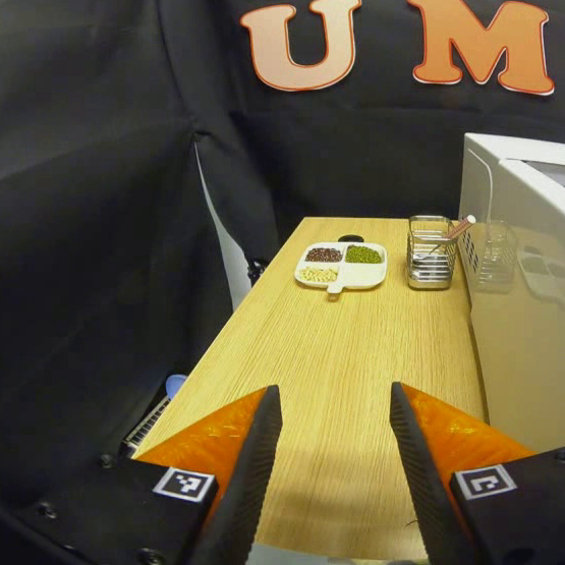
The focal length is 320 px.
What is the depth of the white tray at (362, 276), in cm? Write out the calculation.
Actual span ≈ 16.2 cm
Edges: (294, 268), (387, 268)
Apparent span = 387 - 294 = 93 px
Distance = focal length · actual span / apparent span = 320 · 16.2 / 93 = 55.7 cm
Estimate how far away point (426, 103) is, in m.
0.69
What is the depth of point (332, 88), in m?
0.72
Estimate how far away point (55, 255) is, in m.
0.46
